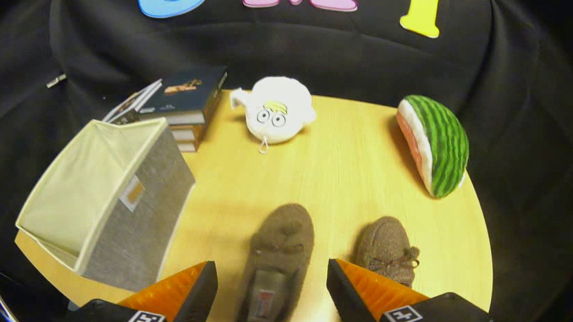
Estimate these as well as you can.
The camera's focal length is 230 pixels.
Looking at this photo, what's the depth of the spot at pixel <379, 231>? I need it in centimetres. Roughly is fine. Somewhere near 30 cm.
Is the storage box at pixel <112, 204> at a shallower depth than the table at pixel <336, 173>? yes
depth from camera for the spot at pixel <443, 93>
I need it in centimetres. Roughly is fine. The spot at pixel <443, 93> sits about 76 cm away.
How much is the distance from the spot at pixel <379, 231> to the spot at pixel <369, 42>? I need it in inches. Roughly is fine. Looks like 28 in.
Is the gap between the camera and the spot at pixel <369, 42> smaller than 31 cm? no
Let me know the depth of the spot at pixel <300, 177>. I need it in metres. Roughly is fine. It's roughly 0.45 m from the lens.
